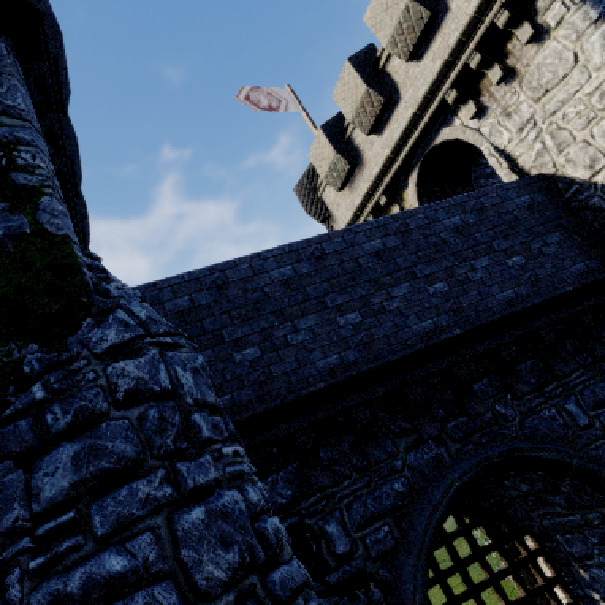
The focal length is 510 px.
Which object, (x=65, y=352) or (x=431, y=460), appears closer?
(x=65, y=352)

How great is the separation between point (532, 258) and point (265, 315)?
5514 mm

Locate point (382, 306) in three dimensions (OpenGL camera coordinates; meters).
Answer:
(1.29, -0.05, -8.91)

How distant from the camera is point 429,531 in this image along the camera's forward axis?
765cm

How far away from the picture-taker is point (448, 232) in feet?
33.3

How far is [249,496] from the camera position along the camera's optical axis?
14.3 feet

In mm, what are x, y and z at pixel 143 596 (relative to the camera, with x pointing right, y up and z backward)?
(-1103, -2006, -3428)

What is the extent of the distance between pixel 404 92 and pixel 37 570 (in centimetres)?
1348

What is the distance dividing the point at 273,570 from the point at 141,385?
72.5 inches

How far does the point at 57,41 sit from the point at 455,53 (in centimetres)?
871

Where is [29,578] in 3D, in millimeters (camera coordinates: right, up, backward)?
(-1939, -1954, -3421)

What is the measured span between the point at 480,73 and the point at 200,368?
10.6 metres

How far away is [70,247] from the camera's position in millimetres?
4881

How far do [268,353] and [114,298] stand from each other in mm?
3321

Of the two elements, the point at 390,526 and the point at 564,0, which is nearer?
the point at 390,526

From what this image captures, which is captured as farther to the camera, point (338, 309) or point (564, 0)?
point (564, 0)

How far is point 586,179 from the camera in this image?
1101 cm

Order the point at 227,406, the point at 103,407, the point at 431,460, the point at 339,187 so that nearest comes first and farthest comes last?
1. the point at 103,407
2. the point at 227,406
3. the point at 431,460
4. the point at 339,187

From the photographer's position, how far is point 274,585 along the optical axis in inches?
158

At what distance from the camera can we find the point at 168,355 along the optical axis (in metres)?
4.70

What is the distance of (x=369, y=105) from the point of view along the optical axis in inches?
568

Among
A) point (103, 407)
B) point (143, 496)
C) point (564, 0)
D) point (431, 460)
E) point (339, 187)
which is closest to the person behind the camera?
point (143, 496)

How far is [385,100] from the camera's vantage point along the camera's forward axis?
14.0 m
